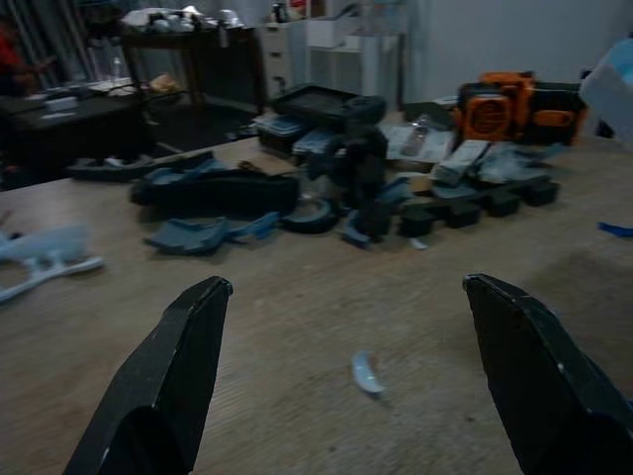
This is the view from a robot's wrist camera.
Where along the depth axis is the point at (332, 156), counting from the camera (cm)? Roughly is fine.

44 cm.

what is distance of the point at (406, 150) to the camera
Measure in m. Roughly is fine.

0.55 m.

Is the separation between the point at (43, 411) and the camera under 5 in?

No.

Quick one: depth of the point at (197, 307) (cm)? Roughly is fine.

9 cm.

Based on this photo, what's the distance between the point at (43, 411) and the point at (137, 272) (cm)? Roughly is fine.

15 cm.

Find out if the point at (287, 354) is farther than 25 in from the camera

No.

